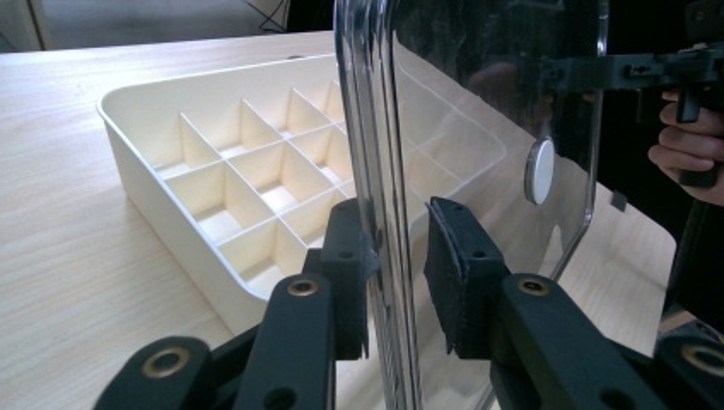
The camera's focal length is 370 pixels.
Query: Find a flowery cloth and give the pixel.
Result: I can't see the flowery cloth here.
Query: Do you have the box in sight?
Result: yes
